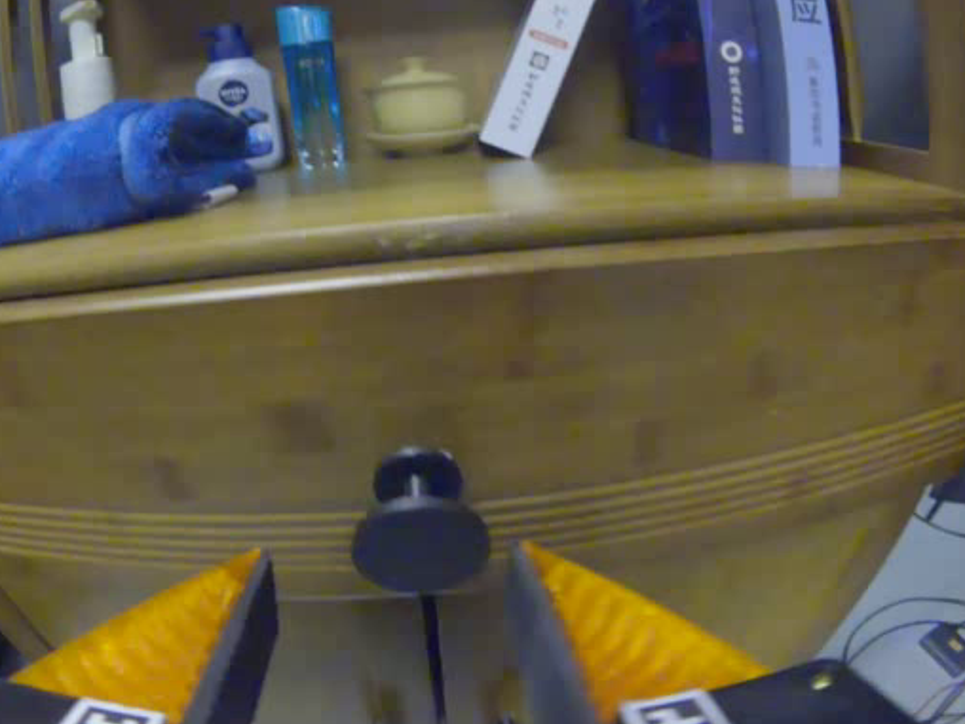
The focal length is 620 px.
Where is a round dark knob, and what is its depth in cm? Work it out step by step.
Location: (420, 550)
Edges: (361, 520), (483, 520)
Span in the image = 483 - 361 = 122 px
Actual span: about 3.2 cm
Depth = focal length * actual span / span in the image = 620 * 3.2 / 122 = 16.3 cm
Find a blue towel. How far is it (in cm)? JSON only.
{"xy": [124, 164], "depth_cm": 24.1}
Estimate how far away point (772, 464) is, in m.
0.209
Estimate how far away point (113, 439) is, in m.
0.198
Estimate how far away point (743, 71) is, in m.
0.280
